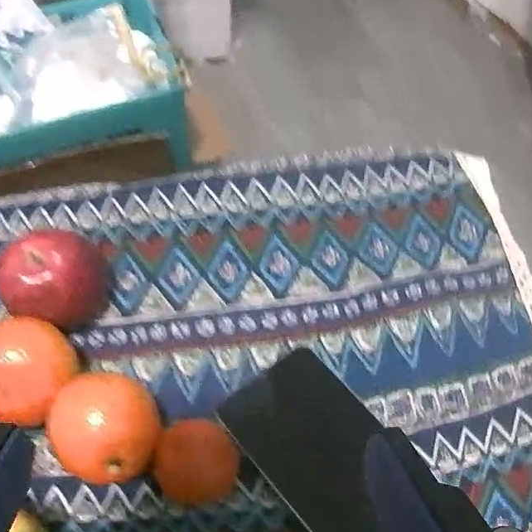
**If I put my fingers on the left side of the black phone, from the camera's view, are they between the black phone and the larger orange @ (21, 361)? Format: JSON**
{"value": "yes"}

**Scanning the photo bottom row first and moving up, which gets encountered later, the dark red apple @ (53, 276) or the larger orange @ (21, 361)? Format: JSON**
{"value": "the dark red apple"}

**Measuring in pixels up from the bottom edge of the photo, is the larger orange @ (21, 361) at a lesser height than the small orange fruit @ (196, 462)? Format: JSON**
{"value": "no"}

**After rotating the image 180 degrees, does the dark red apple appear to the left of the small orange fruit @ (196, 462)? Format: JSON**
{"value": "no"}

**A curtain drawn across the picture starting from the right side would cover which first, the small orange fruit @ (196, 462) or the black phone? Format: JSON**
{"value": "the black phone"}

